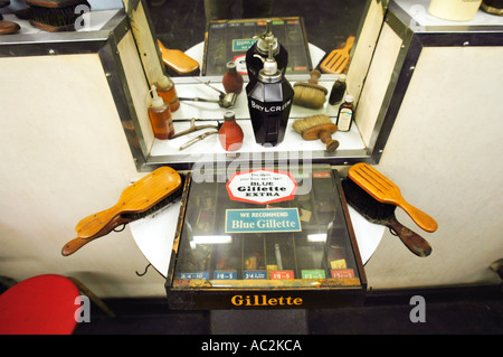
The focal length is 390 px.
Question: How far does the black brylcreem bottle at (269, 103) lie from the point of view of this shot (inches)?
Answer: Approximately 31.0 inches

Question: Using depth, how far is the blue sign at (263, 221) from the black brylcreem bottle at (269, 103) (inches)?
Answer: Approximately 9.3 inches

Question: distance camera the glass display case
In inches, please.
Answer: Approximately 30.2 inches

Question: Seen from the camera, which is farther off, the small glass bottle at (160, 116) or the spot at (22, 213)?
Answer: The spot at (22, 213)

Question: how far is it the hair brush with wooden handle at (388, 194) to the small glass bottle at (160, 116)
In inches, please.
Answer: Approximately 20.3 inches

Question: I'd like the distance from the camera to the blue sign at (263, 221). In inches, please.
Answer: Approximately 31.1 inches

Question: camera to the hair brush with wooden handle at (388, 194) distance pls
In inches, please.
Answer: Approximately 31.9 inches

